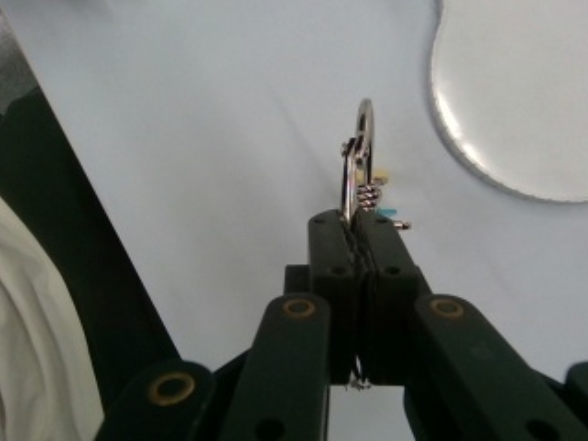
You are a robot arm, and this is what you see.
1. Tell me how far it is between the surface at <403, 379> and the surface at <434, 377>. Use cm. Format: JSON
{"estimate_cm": 2.2}
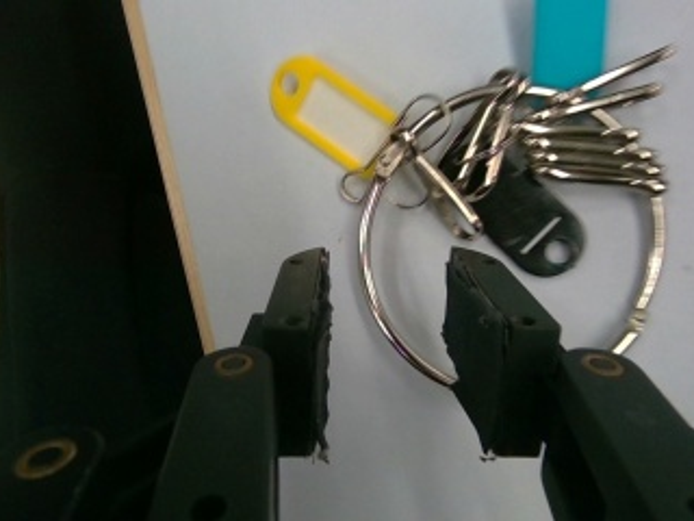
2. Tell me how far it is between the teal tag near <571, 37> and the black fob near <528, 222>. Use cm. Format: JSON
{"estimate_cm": 5.4}
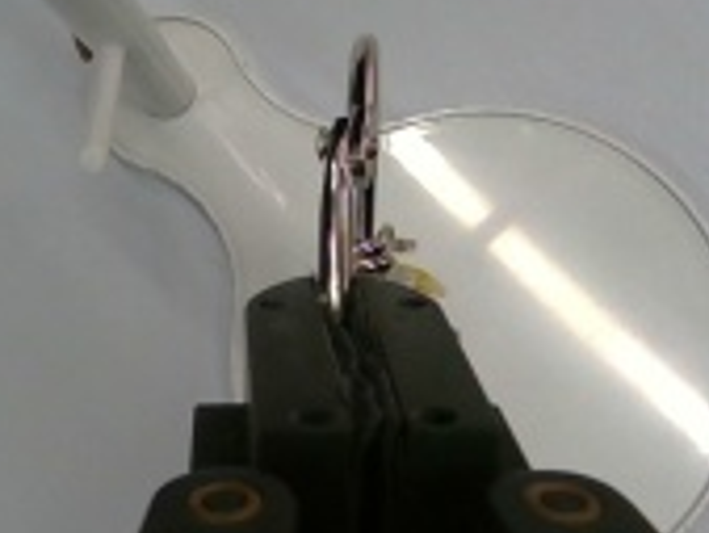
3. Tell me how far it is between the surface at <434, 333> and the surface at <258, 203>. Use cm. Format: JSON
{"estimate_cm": 22.4}
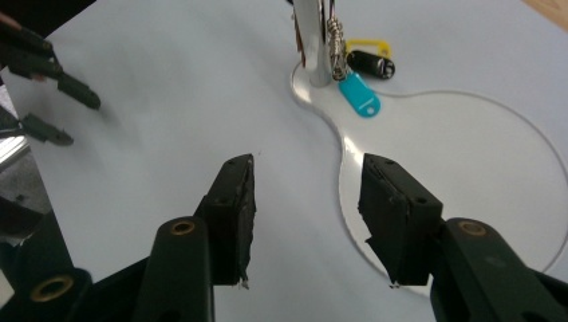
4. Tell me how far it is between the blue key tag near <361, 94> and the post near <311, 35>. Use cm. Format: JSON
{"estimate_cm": 8.1}
